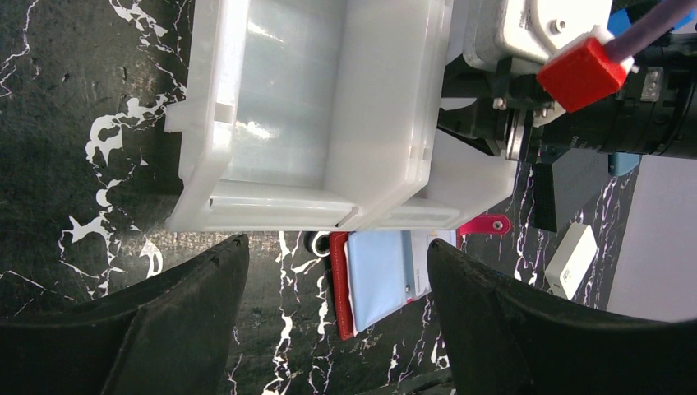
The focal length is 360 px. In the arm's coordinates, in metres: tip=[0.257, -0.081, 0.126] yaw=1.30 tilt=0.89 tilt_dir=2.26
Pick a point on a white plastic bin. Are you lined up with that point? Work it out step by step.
White plastic bin: pixel (306, 115)
Spot straight below the gripper: (274, 216)
Error right in the image: about 0.051 m
Error up in the image: about 0.058 m
Image right, in the arm's axes = (cos(yaw), sin(yaw)) = (cos(1.30), sin(1.30)) = (0.267, 0.964)
Image up, in the arm's axes = (-sin(yaw), cos(yaw)) = (-0.964, 0.267)
Move = error right * image right + error up * image up = 0.051 * (0.267, 0.964) + 0.058 * (-0.964, 0.267) = (-0.042, 0.065) m
Target = tip + move = (0.257, -0.081) + (-0.042, 0.065) = (0.215, -0.016) m
Distance to move = sqrt((-0.042)^2 + 0.065^2) = 0.077 m
Lined up (within 0.02 m)? 0.077 >= 0.02, so no
